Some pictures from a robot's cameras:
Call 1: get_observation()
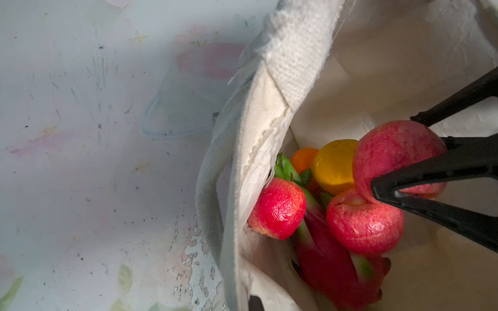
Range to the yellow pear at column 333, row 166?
21.0 centimeters.
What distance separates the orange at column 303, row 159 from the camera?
25.4 centimeters.
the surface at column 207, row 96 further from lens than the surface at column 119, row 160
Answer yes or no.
Yes.
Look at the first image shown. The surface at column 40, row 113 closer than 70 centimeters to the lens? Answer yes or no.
Yes.
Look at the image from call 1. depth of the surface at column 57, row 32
36.8 centimeters.
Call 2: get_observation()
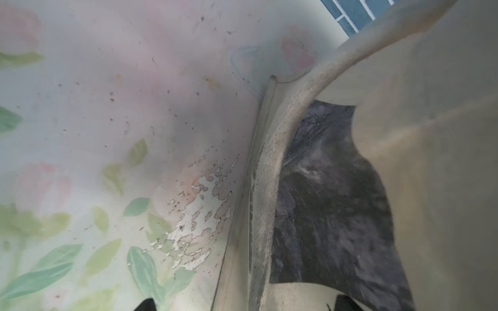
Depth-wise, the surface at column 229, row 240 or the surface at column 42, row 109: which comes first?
The surface at column 42, row 109.
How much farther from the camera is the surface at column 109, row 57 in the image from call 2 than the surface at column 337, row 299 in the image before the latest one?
5.5 centimeters.
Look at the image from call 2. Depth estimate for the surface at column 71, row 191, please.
20.6 centimeters.
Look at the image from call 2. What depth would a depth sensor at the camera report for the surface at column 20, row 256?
17.8 centimeters.
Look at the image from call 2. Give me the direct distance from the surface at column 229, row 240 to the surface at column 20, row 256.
19.7 centimeters.
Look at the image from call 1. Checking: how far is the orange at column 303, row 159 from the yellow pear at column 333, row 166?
4.7 centimeters.
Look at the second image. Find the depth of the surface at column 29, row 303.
17.4 centimeters.
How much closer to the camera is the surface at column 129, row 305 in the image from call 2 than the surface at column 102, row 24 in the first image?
17.7 centimeters.
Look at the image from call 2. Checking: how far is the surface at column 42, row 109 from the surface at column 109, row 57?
8.2 centimeters.
